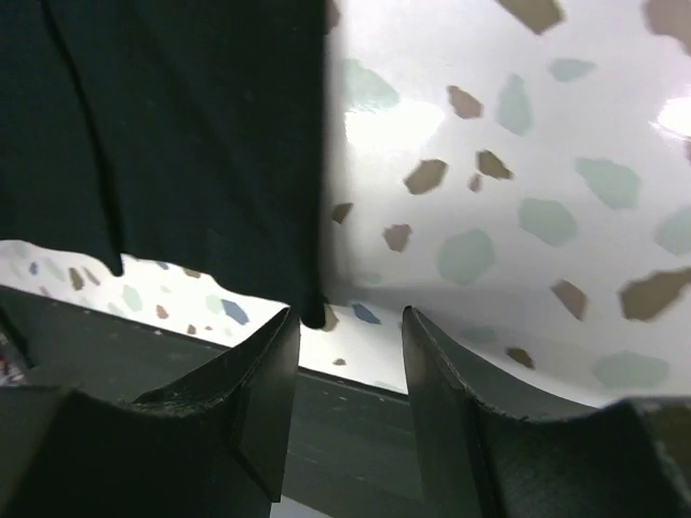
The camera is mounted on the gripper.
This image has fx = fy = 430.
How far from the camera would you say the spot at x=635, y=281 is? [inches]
4.3 in.
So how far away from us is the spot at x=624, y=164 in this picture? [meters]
0.097 m.
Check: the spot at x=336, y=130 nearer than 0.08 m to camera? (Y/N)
N.
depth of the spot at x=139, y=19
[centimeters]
13.2 cm.
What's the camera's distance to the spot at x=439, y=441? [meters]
0.091 m.
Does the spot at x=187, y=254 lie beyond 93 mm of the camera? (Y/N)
Y.
